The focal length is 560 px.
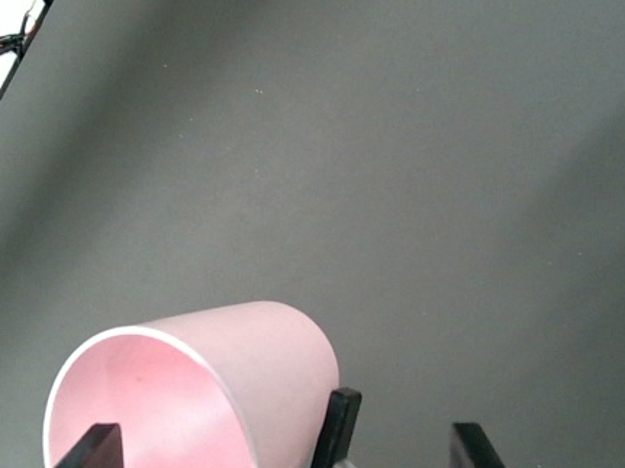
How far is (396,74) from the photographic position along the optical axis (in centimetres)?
53.7

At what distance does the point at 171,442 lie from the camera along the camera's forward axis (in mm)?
205

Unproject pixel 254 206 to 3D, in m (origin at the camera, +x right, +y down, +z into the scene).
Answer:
(-0.062, -0.029, 0.607)

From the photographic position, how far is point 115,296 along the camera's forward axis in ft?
2.242

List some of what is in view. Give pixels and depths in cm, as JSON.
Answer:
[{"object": "cup", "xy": [200, 418], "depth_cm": 21.4}]

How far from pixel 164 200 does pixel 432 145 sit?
30.1cm

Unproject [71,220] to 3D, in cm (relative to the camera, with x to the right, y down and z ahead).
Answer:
(-29.0, -1.6, 67.5)

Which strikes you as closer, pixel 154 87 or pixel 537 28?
pixel 537 28

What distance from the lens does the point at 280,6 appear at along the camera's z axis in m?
0.552

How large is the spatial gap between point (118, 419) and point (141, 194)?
476mm

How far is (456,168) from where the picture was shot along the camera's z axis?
1.777 feet

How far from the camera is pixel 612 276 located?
52.5 cm

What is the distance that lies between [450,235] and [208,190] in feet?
0.862

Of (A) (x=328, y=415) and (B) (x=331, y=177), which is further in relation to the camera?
(B) (x=331, y=177)

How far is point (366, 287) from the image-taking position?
0.594 metres

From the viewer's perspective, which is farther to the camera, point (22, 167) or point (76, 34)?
point (22, 167)

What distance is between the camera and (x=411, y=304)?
58.5 cm

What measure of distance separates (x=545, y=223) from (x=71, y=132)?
0.523 m
